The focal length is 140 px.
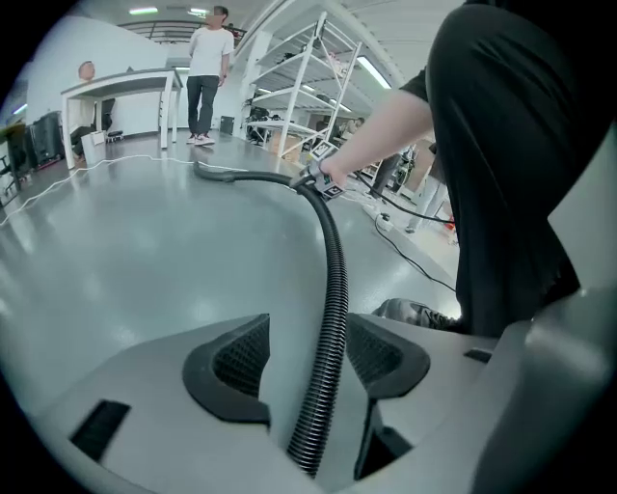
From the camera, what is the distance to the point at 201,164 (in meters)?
0.664

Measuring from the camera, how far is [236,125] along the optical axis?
2466 mm

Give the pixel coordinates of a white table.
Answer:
(116, 91)

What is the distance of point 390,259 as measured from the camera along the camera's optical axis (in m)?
0.460

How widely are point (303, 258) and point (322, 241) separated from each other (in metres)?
0.101

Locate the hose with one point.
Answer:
(335, 280)

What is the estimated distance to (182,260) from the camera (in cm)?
23.6

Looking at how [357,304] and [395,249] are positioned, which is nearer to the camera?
[357,304]

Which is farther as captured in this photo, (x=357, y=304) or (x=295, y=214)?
(x=295, y=214)

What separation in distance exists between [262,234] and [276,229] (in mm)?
50

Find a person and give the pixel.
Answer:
(207, 72)

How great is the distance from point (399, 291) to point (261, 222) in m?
0.434

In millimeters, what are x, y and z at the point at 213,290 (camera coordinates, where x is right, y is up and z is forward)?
(-164, -79, 218)

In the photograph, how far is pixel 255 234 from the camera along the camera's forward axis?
36.0 cm

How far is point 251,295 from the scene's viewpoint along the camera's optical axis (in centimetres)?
23.7

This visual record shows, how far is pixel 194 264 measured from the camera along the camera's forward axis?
239mm

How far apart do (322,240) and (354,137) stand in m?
0.291

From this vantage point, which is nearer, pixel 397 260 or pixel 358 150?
pixel 358 150

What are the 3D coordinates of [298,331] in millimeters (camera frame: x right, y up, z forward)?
(-17, -140, 215)

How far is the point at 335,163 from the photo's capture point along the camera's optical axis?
1.177 ft
